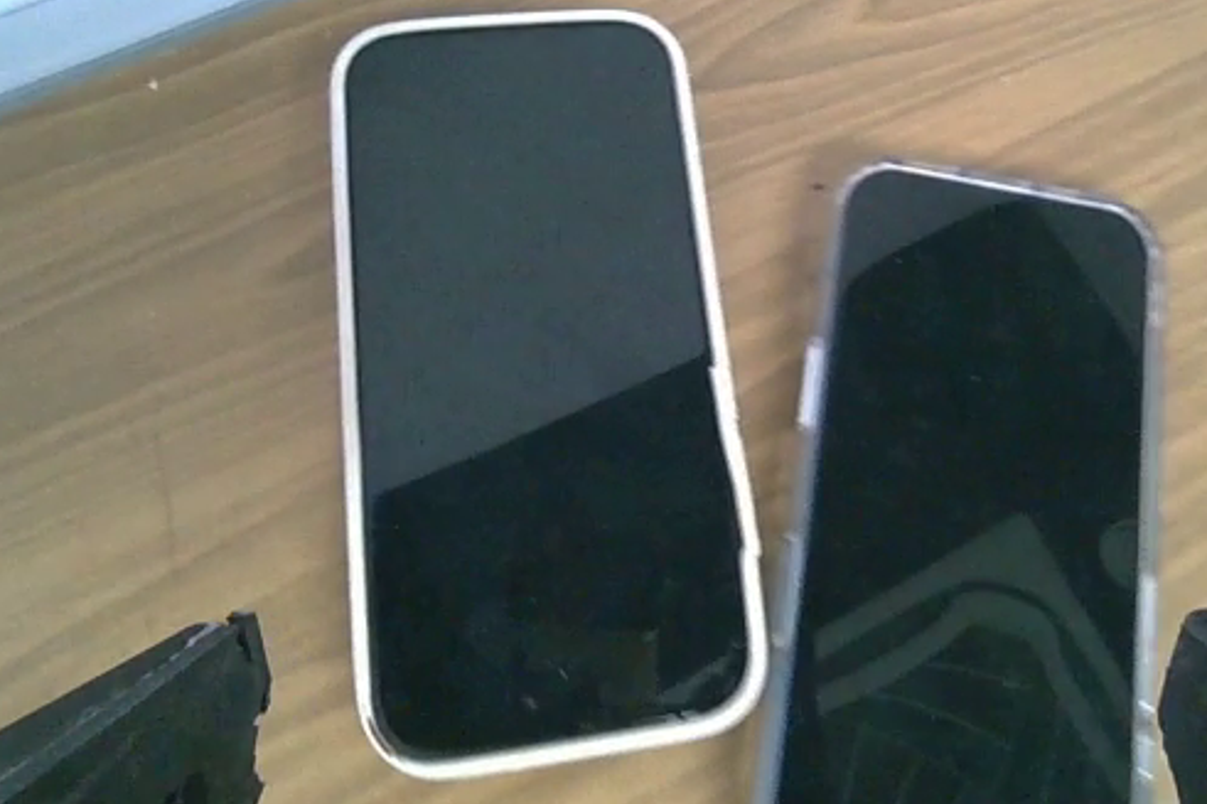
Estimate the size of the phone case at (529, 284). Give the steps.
Actual span ≈ 15.2 cm
Edges: (507, 14), (569, 761)
Span in the image = √((569 - 507)² + (761 - 14)²) = 750 px
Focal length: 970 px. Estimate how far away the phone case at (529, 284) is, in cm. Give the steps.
Depth = focal length · actual span / span in the image = 970 · 15.2 / 750 = 19.7 cm
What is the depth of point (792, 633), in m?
0.185
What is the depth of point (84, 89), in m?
0.210
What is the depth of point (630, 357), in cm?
19.4
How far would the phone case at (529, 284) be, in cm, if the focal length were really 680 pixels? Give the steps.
Depth = focal length · actual span / span in the image = 680 · 15.2 / 750 = 13.8 cm
